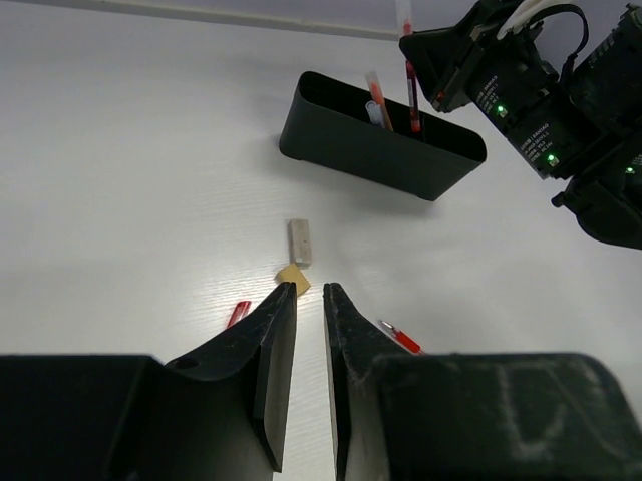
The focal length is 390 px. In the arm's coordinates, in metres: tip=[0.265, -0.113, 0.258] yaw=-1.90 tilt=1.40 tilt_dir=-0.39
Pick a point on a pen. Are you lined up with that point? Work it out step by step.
Pen: at (413, 97)
Going straight down, the gripper lands at: (227, 389)
Offset right in the picture ≈ 0.150 m
Offset up in the picture ≈ 0.289 m
Picture right, in the arm's axes = (cos(yaw), sin(yaw)) = (cos(-1.90), sin(-1.90)) = (-0.323, -0.946)
Picture up, in the arm's axes = (-sin(yaw), cos(yaw)) = (0.946, -0.323)
Move = offset right × picture right + offset up × picture up = 0.150 × (-0.323, -0.946) + 0.289 × (0.946, -0.323) = (0.225, -0.235) m
Target = tip + move = (0.265, -0.113) + (0.225, -0.235) = (0.490, -0.348) m
Distance to move = √(0.225² + (-0.235)²) = 0.325 m
Lined up (within 0.02 m)? 0.325 ≥ 0.02, so no
